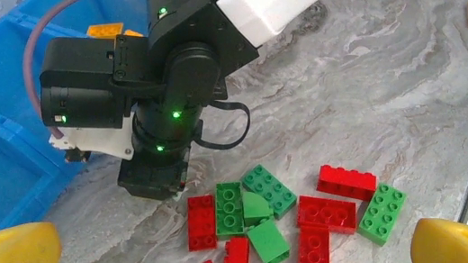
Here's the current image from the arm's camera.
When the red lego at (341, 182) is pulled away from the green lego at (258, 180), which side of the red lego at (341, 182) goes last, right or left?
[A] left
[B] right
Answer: [A] left
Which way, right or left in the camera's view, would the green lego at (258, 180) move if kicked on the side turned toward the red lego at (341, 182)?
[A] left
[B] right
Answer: [A] left
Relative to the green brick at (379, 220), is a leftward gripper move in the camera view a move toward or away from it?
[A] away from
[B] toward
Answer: [A] away from
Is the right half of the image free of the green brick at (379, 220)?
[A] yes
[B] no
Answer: [B] no
